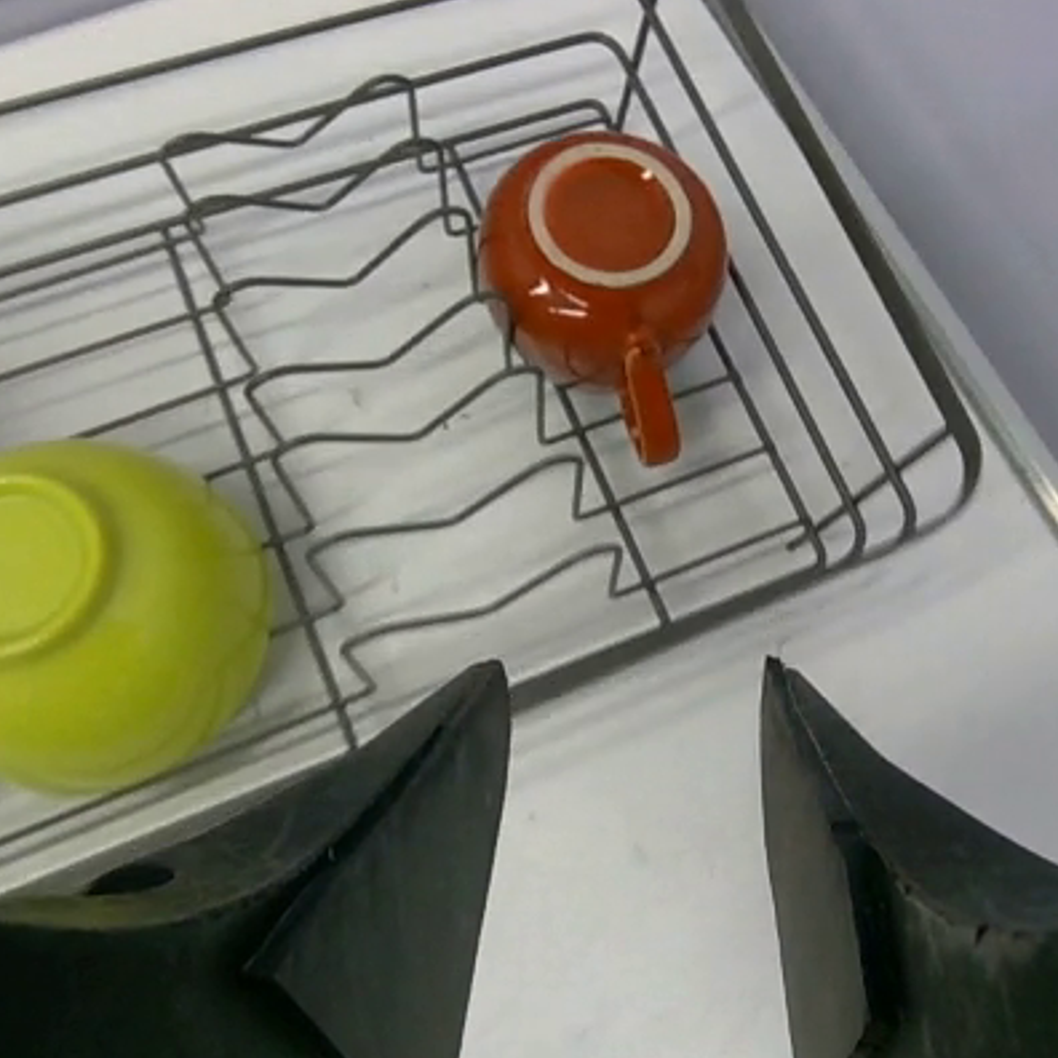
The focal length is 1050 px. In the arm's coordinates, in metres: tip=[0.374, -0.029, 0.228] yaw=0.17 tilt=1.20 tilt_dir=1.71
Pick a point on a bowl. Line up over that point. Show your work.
Bowl: at (73, 597)
Spot straight below the gripper: (611, 819)
Offset right in the image ≈ -0.145 m
Offset up in the image ≈ 0.049 m
Image right, in the arm's axes = (cos(yaw), sin(yaw)) = (cos(0.17), sin(0.17)) = (0.986, 0.169)
Image up, in the arm's axes = (-sin(yaw), cos(yaw)) = (-0.169, 0.986)
Move = offset right × image right + offset up × image up = -0.145 × (0.986, 0.169) + 0.049 × (-0.169, 0.986) = (-0.151, 0.024) m
New position = tip + move = (0.374, -0.029) + (-0.151, 0.024) = (0.223, -0.005) m
Distance to move = √((-0.151)² + 0.024²) = 0.153 m
Already lined up (within 0.02 m)? 0.153 ≥ 0.02, so no
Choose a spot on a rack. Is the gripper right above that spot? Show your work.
Rack: at (233, 289)
Spot straight below the gripper: (611, 819)
Offset right in the image ≈ -0.144 m
Offset up in the image ≈ 0.188 m
Image right, in the arm's axes = (cos(yaw), sin(yaw)) = (cos(0.17), sin(0.17)) = (0.986, 0.169)
Image up, in the arm's axes = (-sin(yaw), cos(yaw)) = (-0.169, 0.986)
Move = offset right × image right + offset up × image up = -0.144 × (0.986, 0.169) + 0.188 × (-0.169, 0.986) = (-0.174, 0.161) m
New position = tip + move = (0.374, -0.029) + (-0.174, 0.161) = (0.200, 0.132) m
Distance to move = √((-0.174)² + 0.161²) = 0.237 m
Lined up (within 0.02 m)? 0.237 ≥ 0.02, so no
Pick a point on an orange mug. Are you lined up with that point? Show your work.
Orange mug: at (602, 233)
Spot straight below the gripper: (611, 819)
Offset right in the image ≈ -0.007 m
Offset up in the image ≈ 0.172 m
Image right, in the arm's axes = (cos(yaw), sin(yaw)) = (cos(0.17), sin(0.17)) = (0.986, 0.169)
Image up, in the arm's axes = (-sin(yaw), cos(yaw)) = (-0.169, 0.986)
Move = offset right × image right + offset up × image up = -0.007 × (0.986, 0.169) + 0.172 × (-0.169, 0.986) = (-0.036, 0.168) m
New position = tip + move = (0.374, -0.029) + (-0.036, 0.168) = (0.338, 0.139) m
Distance to move = √((-0.036)² + 0.168²) = 0.172 m
Lined up (within 0.02 m)? 0.172 ≥ 0.02, so no
